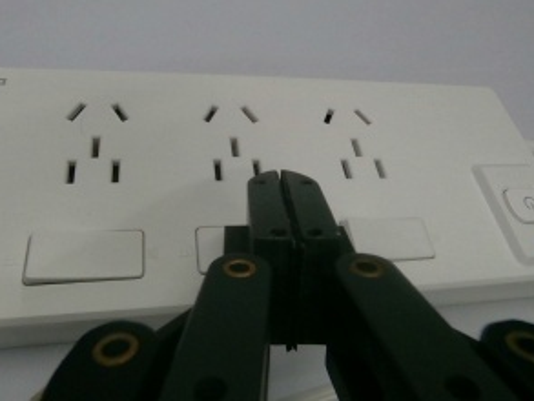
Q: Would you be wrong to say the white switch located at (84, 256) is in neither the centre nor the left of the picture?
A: yes
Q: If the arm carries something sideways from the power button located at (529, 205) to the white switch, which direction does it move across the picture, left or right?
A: left
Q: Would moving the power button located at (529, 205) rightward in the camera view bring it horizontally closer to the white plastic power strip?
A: no
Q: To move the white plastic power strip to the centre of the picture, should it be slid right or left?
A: right
